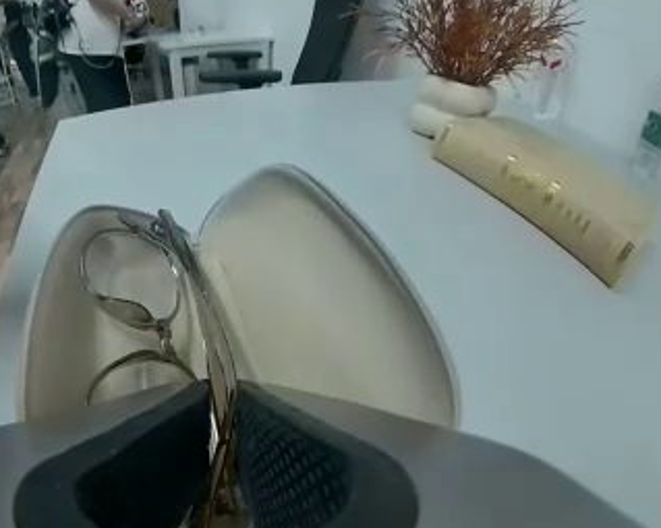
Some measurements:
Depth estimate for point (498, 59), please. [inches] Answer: Approximately 12.6 inches.
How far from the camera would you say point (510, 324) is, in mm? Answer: Point (510, 324) sits about 198 millimeters away.
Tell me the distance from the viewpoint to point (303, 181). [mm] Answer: I'd estimate 167 millimeters.
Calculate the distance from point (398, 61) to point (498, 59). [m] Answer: roughly 0.751 meters
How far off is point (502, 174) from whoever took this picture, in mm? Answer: 300 millimeters from the camera.
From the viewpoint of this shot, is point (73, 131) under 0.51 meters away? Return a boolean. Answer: true
